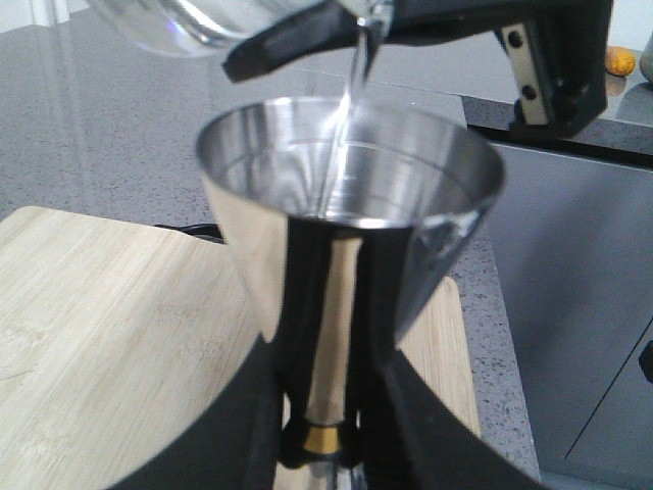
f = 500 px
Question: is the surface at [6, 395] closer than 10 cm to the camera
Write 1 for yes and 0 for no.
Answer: 0

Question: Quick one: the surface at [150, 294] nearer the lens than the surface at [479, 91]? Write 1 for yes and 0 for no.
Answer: 1

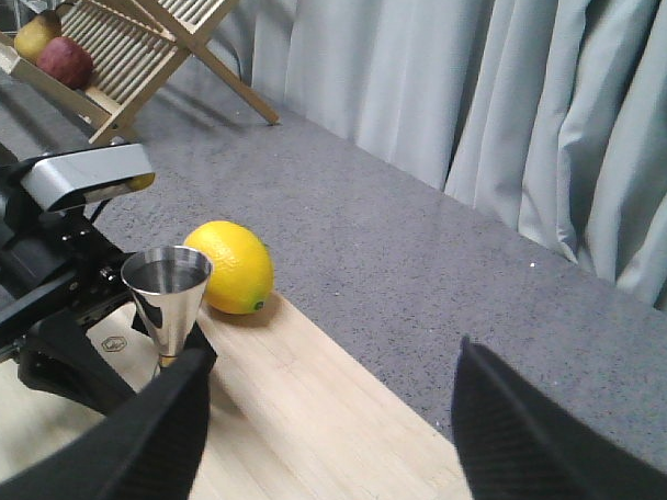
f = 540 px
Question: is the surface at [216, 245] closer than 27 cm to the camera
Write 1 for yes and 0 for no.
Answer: 0

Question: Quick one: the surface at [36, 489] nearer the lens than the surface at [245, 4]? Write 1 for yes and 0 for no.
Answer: 1

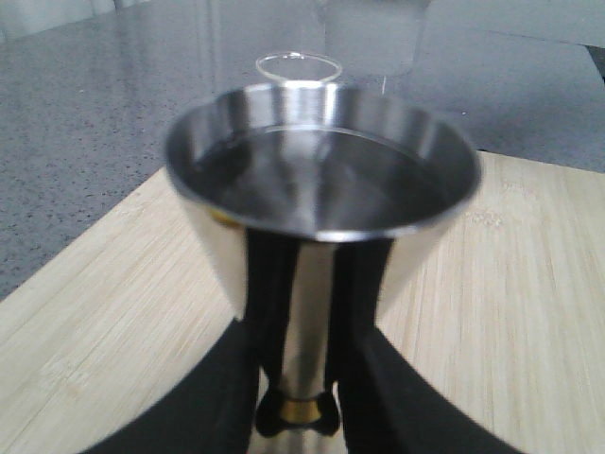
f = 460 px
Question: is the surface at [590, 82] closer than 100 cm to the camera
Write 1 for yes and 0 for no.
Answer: 1

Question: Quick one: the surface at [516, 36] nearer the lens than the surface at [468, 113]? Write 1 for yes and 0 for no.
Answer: 0

